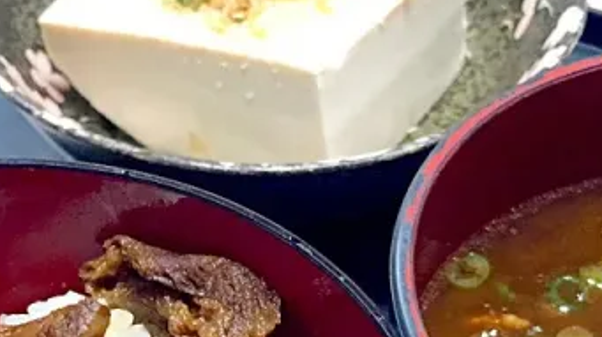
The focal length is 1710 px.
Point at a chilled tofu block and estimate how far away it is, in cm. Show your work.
Pixel: (267, 23)
Edge pixels: (45, 37), (461, 6)
Apparent size = sqrt((461 - 45)**2 + (37 - 6)**2) = 417 px
Real size ~ 9.8 cm
Distance = focal length * real size / apparent size = 1710 * 9.8 / 417 = 40.2 cm
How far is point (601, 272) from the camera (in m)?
0.326
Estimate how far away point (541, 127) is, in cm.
32.4
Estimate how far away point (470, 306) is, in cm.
31.9
